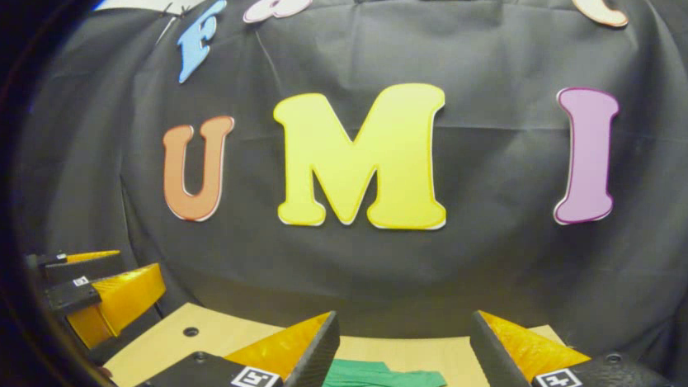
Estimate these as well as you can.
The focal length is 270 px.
the camera and point 527,271 less than 20 centimeters apart?
=> No
At what distance from the camera does point 488,253 appear? I need it in cm.
=> I'd say 43.1 centimeters.
Judging from the image, how far is point 405,90 from point 488,253? I need it in cm.
=> Somewhere around 39.1 centimeters.
Say how far point 356,72 is from point 449,114. I need it in cm.
=> Approximately 21.4 centimeters.
Point 453,216 is less than 100 centimeters from camera, true?
=> Yes
Checking: how far is point 527,271 from point 453,216? I need it in cm.
=> About 21.9 centimeters.
depth of point 405,90
I need it in cm.
=> The camera is 46.0 centimeters from point 405,90.
Report the depth value at point 572,291. I need it in cm.
=> Looks like 39.9 centimeters.
